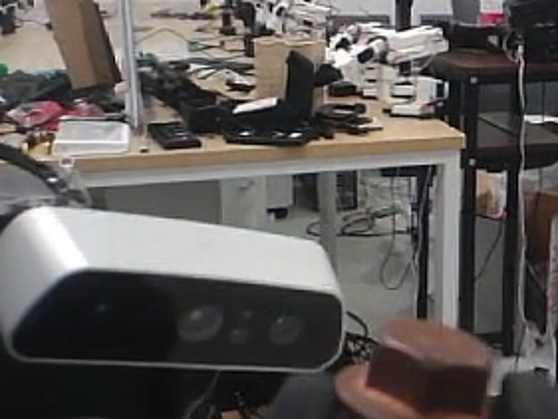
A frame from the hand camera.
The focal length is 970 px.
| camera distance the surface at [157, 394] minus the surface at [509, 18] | -6.0 feet. |
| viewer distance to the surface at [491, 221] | 8.2 feet. |
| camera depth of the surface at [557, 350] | 7.7 feet. |
